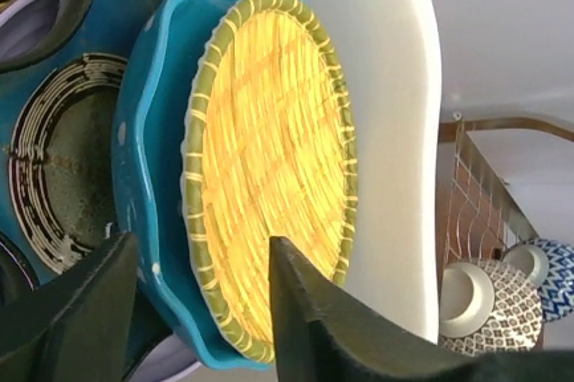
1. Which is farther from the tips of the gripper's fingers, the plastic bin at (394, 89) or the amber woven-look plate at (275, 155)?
the plastic bin
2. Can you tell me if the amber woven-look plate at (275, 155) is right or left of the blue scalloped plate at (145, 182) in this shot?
right
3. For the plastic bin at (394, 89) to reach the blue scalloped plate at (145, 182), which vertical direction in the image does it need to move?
down
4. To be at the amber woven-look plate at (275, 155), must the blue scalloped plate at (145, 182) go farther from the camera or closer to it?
farther
